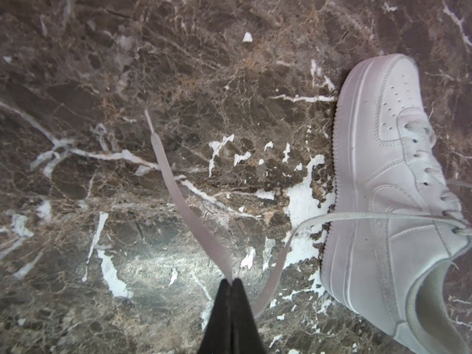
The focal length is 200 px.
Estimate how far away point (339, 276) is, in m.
0.230
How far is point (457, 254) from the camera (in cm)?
16.1
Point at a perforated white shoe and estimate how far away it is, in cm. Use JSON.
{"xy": [387, 258], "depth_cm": 18.8}
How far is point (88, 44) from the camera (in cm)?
15.2
